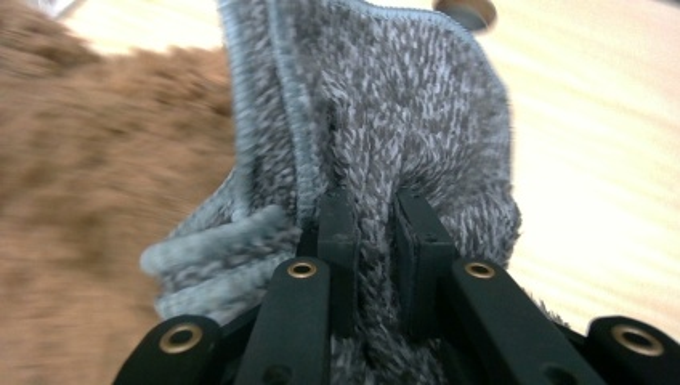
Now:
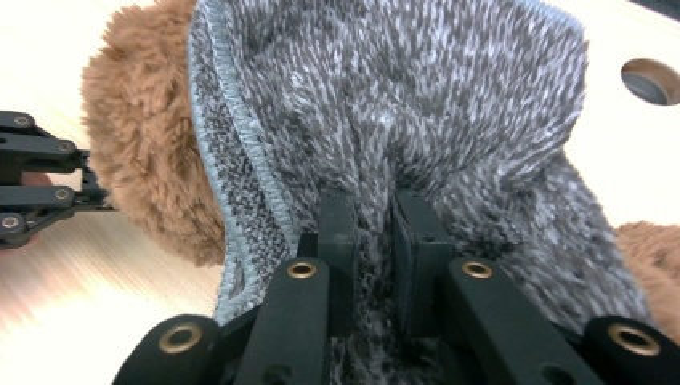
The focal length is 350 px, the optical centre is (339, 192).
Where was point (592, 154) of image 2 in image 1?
hidden
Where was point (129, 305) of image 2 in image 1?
out of view
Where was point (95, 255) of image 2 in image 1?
out of view
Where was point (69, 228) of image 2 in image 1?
out of view
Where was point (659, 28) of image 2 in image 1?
out of view
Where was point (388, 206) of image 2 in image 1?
moved
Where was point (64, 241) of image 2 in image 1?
out of view
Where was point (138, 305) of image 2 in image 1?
out of view
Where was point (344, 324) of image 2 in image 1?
on the gripper
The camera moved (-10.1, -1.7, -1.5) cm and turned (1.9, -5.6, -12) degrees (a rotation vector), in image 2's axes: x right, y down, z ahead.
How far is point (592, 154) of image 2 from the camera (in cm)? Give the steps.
Same point in image 1: hidden, so can't triangulate
Depth by eye ≈ 25.0 cm
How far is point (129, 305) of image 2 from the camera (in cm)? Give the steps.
Same point in image 1: out of view, so can't triangulate
Depth by eye ≈ 20.3 cm
